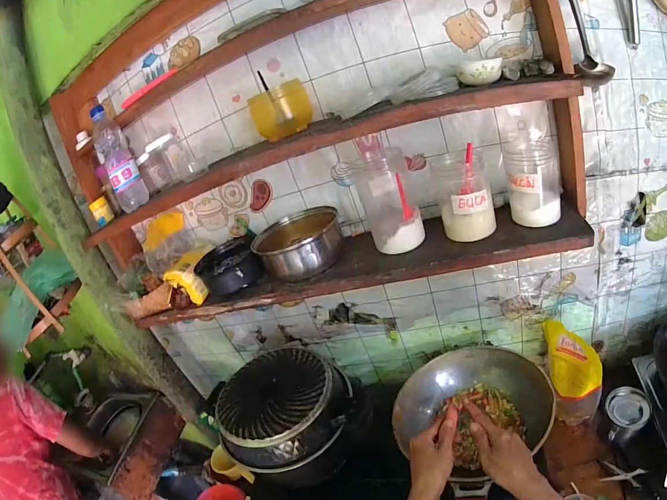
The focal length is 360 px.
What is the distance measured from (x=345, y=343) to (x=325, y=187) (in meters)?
0.42

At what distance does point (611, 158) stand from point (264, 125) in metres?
0.64

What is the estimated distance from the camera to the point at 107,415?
1.19 metres

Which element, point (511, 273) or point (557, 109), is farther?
point (511, 273)

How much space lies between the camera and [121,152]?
0.62 m

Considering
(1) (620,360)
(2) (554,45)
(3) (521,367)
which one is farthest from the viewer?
(1) (620,360)

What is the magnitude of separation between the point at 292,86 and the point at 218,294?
16.30 inches

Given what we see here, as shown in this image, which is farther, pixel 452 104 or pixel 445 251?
pixel 445 251

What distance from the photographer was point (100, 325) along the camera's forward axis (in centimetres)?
97.8

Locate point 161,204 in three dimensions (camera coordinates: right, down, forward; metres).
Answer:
(-0.330, -0.092, 0.621)

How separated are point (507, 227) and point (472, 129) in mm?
188

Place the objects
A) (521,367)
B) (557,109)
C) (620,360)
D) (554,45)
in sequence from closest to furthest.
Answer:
(554,45) < (557,109) < (521,367) < (620,360)

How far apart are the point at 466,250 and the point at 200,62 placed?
1.820ft

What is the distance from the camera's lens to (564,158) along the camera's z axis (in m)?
0.52

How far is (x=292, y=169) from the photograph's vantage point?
0.69m

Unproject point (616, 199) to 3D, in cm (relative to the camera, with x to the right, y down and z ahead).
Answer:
(56.4, -12.1, 55.0)

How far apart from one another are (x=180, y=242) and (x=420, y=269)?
581 mm

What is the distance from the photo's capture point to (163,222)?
0.72 metres

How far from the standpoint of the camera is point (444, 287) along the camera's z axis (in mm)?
746

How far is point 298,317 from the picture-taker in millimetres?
890

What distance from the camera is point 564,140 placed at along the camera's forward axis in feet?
1.63

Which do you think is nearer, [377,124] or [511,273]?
[377,124]

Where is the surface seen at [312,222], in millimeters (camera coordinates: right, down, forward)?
(-42, -55, 703)
